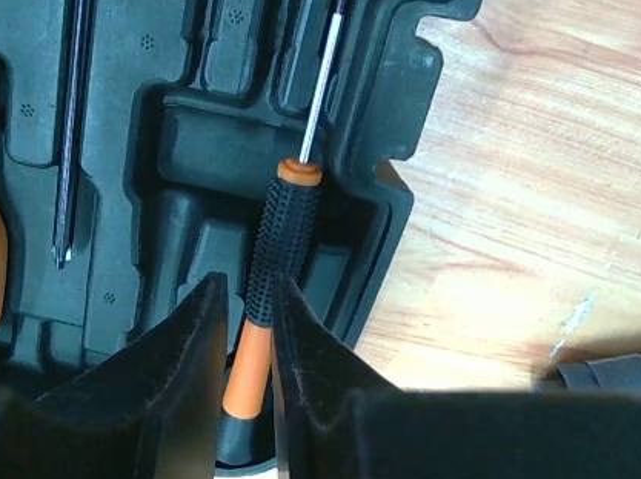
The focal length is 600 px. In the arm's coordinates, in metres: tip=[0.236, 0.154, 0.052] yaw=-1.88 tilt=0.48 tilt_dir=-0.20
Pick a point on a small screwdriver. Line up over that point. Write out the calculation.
Small screwdriver: at (282, 231)
Going straight down, the gripper lands at: (252, 266)
Offset right in the picture ~ 0.009 m
Offset up in the picture ~ 0.012 m
Picture right, in the arm's axes = (cos(yaw), sin(yaw)) = (cos(-1.88), sin(-1.88)) = (-0.304, -0.953)
Picture up, in the arm's axes = (-sin(yaw), cos(yaw)) = (0.953, -0.304)
Move = offset right * picture right + offset up * picture up = 0.009 * (-0.304, -0.953) + 0.012 * (0.953, -0.304) = (0.009, -0.012) m
Goal = tip + move = (0.236, 0.154) + (0.009, -0.012) = (0.245, 0.142) m
Length of the move = sqrt(0.009**2 + (-0.012)**2) = 0.015 m
Lined up to begin with (within 0.02 m)? 0.015 < 0.02, so yes
